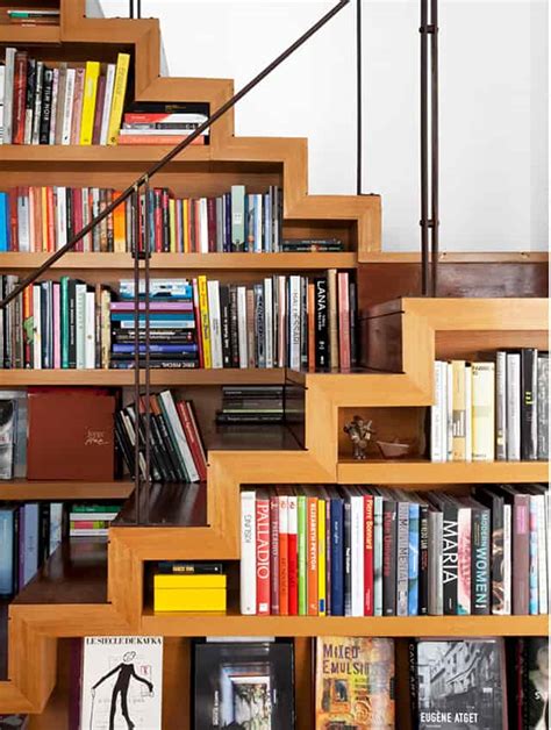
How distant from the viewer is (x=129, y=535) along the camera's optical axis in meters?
1.94

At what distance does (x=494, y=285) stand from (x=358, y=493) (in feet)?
2.87

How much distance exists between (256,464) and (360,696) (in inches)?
25.3

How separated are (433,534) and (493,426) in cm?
30

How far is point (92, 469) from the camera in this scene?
8.93 ft

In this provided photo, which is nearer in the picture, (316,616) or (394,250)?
(316,616)

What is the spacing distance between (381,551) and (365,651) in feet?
0.93

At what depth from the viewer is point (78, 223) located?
279 cm

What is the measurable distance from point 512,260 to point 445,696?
127 cm

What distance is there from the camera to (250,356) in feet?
9.12

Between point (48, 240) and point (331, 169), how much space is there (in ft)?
3.57

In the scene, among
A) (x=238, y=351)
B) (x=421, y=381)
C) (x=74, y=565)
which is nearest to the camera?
(x=421, y=381)

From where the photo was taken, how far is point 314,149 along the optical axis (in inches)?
123

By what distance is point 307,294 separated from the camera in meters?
2.75

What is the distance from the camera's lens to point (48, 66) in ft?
9.30

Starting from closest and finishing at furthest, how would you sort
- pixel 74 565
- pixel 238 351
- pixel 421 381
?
pixel 421 381, pixel 74 565, pixel 238 351

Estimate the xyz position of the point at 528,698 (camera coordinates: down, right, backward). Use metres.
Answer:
(0.82, 0.62, -2.04)

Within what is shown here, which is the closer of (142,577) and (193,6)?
(142,577)

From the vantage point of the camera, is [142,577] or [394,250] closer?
[142,577]

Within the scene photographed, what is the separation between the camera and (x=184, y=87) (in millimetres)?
2645

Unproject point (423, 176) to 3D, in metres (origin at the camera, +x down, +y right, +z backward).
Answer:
(-0.46, 0.36, -2.02)

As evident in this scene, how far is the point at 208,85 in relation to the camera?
8.66 ft

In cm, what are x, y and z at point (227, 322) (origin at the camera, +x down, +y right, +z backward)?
(-14, -16, -277)
